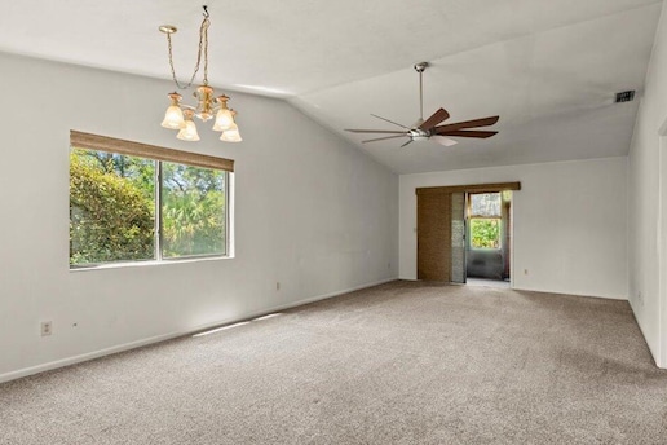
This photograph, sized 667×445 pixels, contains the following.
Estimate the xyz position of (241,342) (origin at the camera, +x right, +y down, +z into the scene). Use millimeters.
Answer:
(-949, 1228, 4187)

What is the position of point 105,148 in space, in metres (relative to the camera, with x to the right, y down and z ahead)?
(-2.13, -0.69, 3.79)

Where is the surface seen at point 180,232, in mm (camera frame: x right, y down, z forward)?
(-1726, 110, 4591)

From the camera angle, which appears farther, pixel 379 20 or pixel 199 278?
pixel 199 278

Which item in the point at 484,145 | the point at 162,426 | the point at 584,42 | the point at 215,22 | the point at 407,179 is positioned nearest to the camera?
the point at 162,426

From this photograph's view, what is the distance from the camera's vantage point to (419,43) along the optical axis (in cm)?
366

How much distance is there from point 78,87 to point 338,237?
4.37m

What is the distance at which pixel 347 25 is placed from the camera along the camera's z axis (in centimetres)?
320

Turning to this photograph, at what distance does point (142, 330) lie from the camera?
4.09 metres

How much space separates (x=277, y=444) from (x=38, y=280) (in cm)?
249

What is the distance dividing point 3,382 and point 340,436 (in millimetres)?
2697

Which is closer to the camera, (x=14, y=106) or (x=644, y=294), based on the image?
(x=14, y=106)

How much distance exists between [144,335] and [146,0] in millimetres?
3053

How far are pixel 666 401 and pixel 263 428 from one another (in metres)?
2.68

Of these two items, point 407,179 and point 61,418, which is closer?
point 61,418

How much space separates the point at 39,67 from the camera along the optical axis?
334 centimetres

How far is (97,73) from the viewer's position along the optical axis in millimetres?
3713

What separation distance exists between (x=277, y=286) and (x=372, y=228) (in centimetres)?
289

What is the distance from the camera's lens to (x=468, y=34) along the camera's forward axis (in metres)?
3.51

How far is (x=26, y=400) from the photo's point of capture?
2805mm

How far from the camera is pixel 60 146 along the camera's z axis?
3.47 m

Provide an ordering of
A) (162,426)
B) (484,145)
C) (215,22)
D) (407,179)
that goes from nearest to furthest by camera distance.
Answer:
1. (162,426)
2. (215,22)
3. (484,145)
4. (407,179)

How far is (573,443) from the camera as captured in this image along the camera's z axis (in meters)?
2.27
